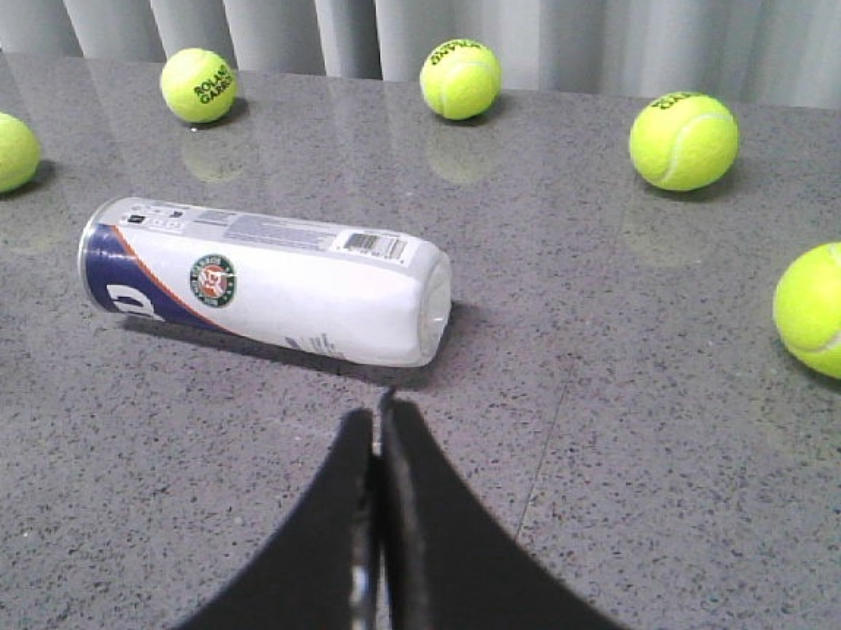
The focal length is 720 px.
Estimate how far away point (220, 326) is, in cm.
40.0
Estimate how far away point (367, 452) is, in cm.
9.6
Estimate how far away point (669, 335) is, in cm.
39.7
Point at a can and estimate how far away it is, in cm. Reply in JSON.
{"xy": [345, 293], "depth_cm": 36.3}
